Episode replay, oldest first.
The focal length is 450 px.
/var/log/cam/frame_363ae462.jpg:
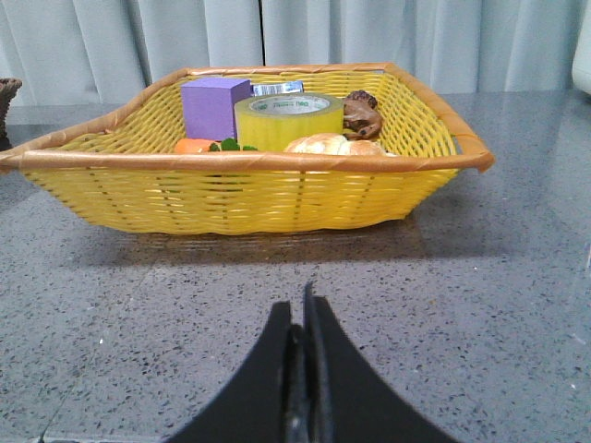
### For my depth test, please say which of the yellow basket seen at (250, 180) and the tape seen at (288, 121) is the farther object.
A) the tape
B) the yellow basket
A)

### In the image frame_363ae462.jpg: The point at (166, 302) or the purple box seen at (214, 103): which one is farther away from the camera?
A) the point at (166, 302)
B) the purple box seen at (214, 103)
B)

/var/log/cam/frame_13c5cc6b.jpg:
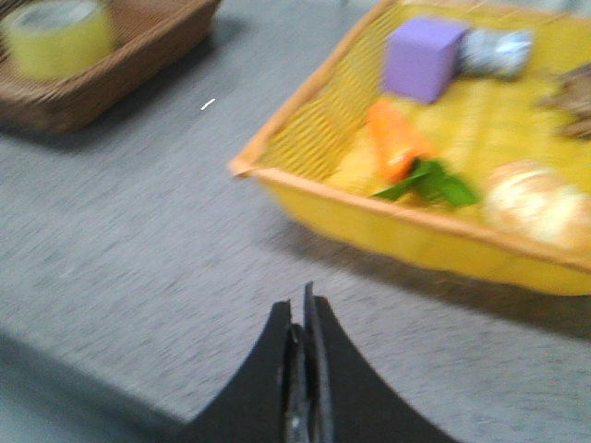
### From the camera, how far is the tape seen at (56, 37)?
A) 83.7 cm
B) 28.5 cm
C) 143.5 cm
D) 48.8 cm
D)

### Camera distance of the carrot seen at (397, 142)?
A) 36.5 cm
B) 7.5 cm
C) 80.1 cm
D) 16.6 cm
A)

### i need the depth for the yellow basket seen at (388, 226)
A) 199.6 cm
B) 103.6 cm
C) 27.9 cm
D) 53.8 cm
C)

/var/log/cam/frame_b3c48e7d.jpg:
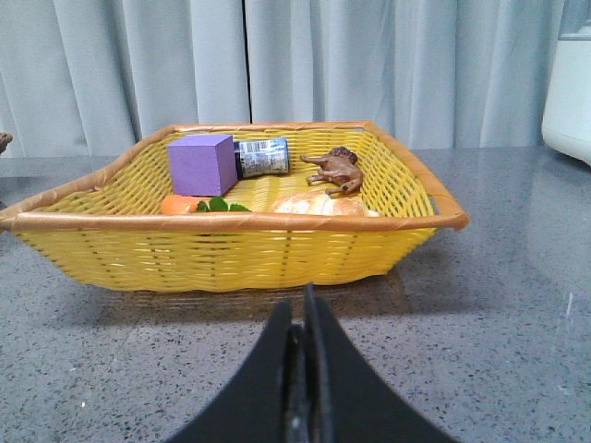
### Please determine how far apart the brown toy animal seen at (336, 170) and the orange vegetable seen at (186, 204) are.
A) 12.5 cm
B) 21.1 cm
B)

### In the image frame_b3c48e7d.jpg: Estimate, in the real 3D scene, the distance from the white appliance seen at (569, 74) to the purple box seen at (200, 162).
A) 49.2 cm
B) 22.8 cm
A)

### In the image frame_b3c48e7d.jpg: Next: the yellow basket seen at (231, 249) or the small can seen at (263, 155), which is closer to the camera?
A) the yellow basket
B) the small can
A)

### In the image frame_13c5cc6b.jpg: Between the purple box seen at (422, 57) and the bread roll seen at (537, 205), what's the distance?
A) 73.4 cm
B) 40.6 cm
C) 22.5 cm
C)

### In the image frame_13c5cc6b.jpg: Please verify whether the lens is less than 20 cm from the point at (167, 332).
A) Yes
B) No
B)

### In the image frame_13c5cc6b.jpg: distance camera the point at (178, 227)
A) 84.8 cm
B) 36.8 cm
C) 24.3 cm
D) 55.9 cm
B)

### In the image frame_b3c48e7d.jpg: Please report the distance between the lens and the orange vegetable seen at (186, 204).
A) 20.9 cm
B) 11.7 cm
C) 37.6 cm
C)

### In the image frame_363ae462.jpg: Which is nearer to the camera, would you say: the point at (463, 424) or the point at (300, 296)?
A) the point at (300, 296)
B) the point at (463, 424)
B)

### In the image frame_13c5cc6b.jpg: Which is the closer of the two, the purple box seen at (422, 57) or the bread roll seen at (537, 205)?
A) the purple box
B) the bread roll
B)

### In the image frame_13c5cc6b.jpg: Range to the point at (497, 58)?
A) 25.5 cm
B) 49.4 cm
B)

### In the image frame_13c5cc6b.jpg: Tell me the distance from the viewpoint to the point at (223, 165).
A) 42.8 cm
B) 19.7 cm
A)

